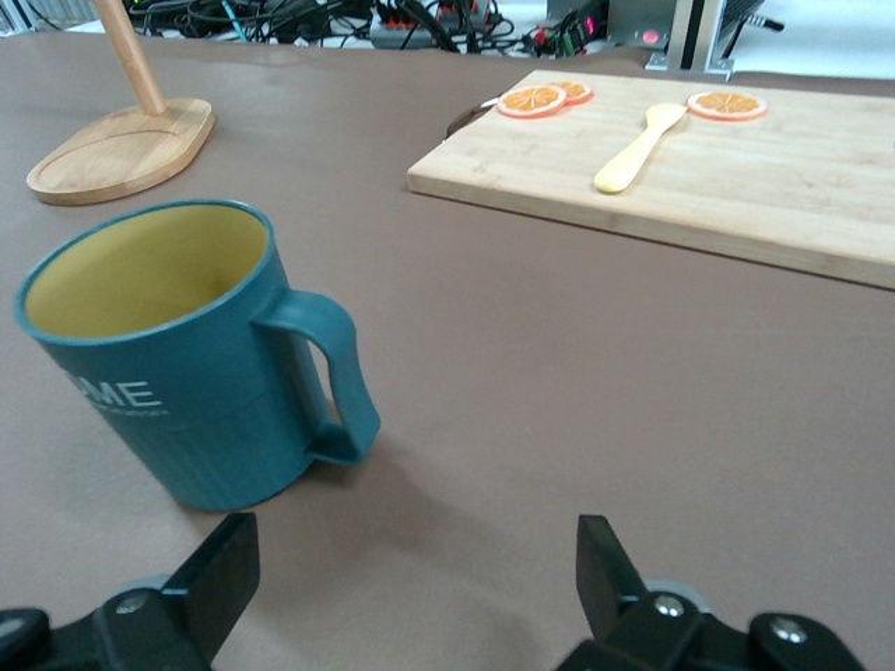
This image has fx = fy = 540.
<question>From the viewpoint of someone looking out from the camera, is the light wooden mug tree on their right or left?</question>
<answer>Left</answer>
<question>Measuring x from the photo's centre, increasing to the right, is the light wooden mug tree's horizontal error positive or negative?</question>
<answer>Negative</answer>
